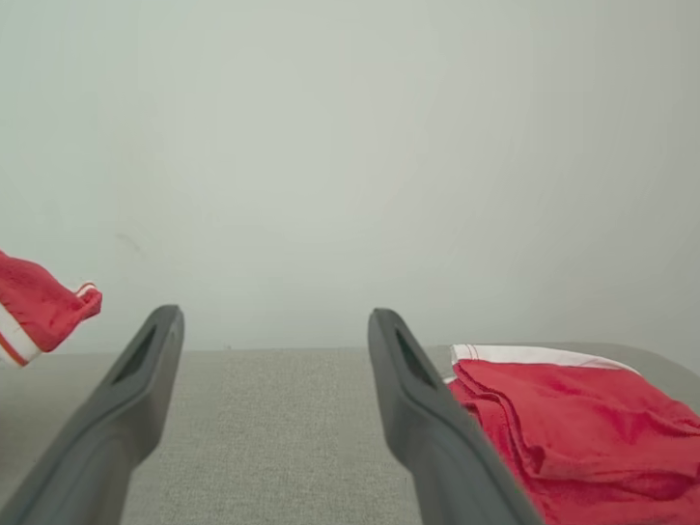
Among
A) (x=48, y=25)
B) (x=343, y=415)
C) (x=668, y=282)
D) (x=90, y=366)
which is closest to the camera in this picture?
(x=343, y=415)

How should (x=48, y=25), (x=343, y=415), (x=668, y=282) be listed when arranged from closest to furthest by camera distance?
1. (x=343, y=415)
2. (x=48, y=25)
3. (x=668, y=282)

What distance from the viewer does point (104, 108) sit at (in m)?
0.596

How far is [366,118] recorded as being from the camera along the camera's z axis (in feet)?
2.040

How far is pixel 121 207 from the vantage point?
62.6 centimetres

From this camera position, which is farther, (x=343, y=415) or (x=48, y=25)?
(x=48, y=25)

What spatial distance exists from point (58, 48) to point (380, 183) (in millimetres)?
452

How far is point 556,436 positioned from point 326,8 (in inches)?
20.95

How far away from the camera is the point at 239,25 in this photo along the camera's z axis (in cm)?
58.7

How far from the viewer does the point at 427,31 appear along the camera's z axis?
1.979ft

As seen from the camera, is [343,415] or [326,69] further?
[326,69]

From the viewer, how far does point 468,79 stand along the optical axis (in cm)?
62.0

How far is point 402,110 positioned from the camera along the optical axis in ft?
2.043

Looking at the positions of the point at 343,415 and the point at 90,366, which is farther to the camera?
the point at 90,366

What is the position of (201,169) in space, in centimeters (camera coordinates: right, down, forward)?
(-20.0, -12.6, 62.2)

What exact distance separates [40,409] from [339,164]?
445 millimetres

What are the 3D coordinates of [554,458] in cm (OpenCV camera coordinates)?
(10.5, 10.2, 25.4)

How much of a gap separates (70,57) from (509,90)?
0.557 metres

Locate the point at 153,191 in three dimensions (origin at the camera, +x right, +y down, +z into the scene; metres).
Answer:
(-0.270, -0.099, 0.625)

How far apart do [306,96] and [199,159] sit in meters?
0.162

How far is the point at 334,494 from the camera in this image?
11.04 inches

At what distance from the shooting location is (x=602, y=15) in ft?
2.006

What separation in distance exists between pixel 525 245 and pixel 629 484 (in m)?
0.447
